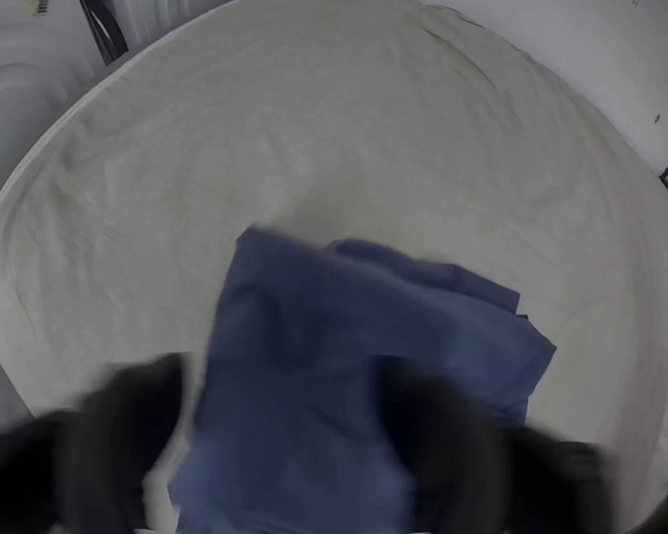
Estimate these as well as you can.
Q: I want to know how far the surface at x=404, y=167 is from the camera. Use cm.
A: 24.1
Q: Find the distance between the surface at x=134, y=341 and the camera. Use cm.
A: 15.4
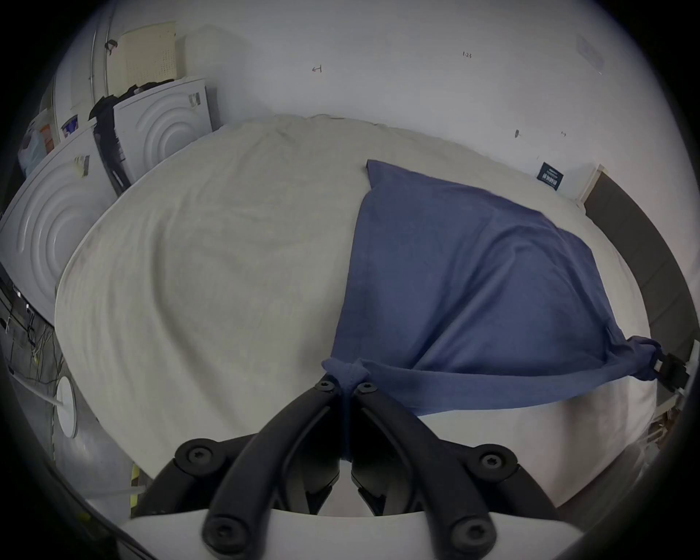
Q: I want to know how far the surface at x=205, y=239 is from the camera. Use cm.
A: 23.6
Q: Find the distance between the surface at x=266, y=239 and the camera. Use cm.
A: 24.3
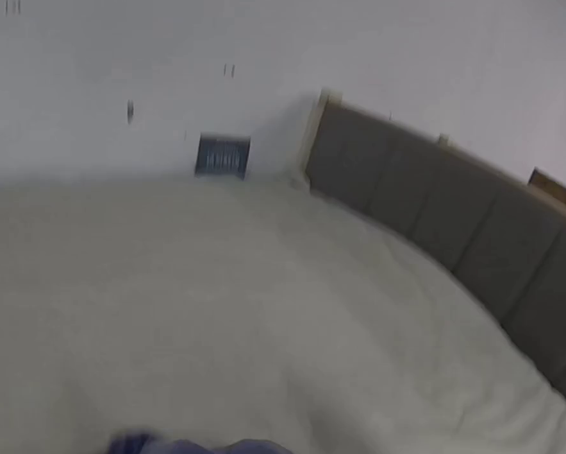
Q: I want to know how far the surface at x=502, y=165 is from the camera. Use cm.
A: 228.5
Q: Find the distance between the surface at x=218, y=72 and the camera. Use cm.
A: 103.7
